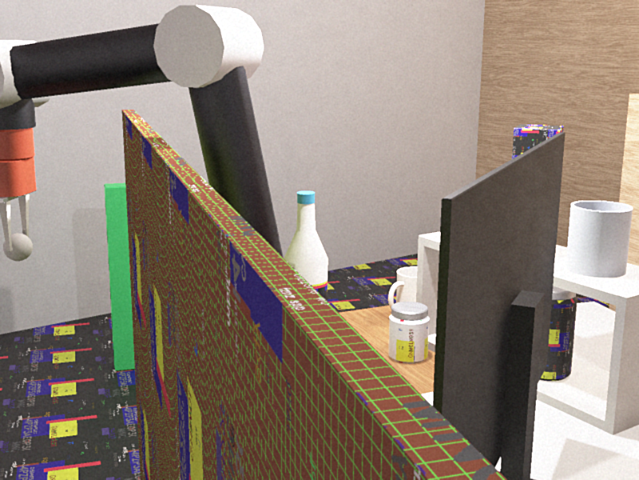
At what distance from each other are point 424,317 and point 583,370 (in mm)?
278

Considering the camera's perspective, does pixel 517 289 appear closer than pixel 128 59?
Yes

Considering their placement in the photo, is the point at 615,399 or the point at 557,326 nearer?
the point at 615,399

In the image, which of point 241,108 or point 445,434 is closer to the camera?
point 445,434

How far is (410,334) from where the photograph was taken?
54.85 inches

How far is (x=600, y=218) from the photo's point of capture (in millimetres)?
1184

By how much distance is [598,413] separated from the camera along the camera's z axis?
1.192 m

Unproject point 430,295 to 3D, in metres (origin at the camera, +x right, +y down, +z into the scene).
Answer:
(0.207, 0.103, 1.488)

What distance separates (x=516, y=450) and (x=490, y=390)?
0.116m

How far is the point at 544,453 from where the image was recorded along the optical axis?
110.6 cm

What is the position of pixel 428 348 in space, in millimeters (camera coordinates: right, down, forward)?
(201, 200, 1480)

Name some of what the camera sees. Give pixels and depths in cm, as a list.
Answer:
- ball [19, 247]: 113.1 cm
- mug [599, 238]: 119.1 cm
- jar [408, 332]: 139.2 cm

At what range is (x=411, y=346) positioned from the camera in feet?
4.587

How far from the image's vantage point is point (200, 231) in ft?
1.908

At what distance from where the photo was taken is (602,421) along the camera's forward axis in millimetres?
1170

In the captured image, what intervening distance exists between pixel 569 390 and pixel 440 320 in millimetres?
738

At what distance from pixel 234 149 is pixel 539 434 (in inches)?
23.93

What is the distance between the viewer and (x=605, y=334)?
1568 mm
